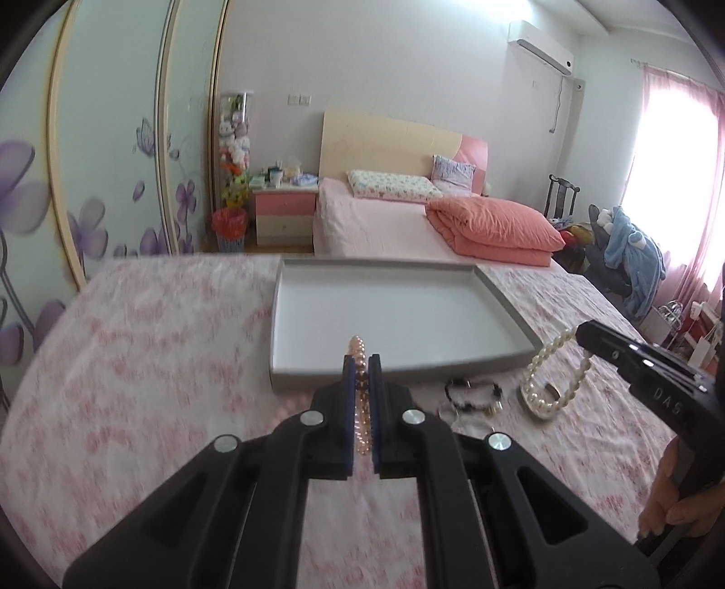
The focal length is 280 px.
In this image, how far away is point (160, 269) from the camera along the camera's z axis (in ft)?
1.258

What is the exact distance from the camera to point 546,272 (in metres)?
0.580

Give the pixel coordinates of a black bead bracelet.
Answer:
[472,401]

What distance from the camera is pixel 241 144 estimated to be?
1661 mm

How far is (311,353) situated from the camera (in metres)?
0.294

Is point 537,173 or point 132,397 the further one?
point 537,173

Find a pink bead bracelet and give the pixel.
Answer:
[361,347]

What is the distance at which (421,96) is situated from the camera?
1.820m

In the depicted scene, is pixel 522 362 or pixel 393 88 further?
pixel 393 88

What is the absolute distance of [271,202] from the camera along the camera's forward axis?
5.943 feet

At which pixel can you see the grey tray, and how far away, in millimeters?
[430,368], 262 millimeters

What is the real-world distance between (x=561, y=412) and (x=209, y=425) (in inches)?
15.14

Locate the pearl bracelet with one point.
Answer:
(543, 357)

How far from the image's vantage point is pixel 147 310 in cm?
30.1

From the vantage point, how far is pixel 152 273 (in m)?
0.371

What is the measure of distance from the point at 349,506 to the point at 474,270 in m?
0.407

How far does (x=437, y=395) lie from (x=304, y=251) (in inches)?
72.08

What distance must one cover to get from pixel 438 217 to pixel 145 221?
160.2 centimetres

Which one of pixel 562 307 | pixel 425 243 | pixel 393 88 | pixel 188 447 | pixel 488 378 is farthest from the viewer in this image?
pixel 393 88

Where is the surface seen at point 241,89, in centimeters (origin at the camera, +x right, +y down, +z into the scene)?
(-90.7, -156.2, 153.9)

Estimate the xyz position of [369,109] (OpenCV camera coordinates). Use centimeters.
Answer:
(6.4, -146.6, 184.0)
